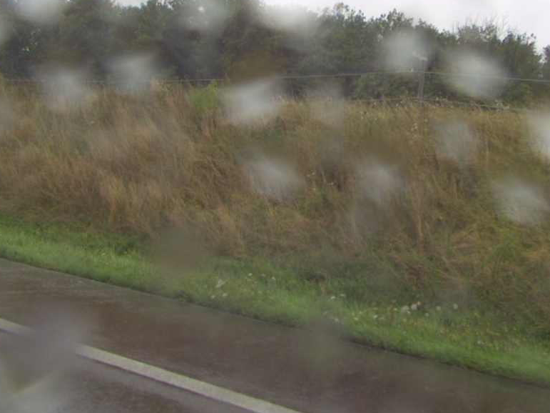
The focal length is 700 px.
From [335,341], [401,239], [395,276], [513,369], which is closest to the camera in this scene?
[513,369]

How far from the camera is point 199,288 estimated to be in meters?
11.0

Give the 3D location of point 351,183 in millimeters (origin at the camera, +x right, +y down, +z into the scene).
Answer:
(1629, -477, 14887)

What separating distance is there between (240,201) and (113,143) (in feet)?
14.6

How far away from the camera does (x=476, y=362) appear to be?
8.25 meters

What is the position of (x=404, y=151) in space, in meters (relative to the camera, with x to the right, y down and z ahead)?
(2.89, -1.18, 15.64)

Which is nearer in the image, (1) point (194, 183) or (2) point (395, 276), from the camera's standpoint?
(2) point (395, 276)

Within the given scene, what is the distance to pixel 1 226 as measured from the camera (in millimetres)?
17448

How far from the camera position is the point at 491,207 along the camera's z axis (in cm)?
1382

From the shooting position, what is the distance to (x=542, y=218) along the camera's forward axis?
513 inches

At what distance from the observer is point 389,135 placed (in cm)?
1732

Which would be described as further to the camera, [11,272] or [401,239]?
[401,239]

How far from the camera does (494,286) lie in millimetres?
11672

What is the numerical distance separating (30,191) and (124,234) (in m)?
3.34

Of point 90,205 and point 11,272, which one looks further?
point 90,205

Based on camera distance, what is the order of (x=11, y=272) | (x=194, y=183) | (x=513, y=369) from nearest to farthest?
1. (x=513, y=369)
2. (x=11, y=272)
3. (x=194, y=183)

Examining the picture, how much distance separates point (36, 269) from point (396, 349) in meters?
6.86

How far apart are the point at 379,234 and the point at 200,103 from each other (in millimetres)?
8641

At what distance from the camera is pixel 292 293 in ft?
40.8

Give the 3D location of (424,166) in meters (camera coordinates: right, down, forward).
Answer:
(3.49, -0.89, 16.22)

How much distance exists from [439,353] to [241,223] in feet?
24.2

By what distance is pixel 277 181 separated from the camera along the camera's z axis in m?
16.1

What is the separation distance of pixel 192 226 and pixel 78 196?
376cm
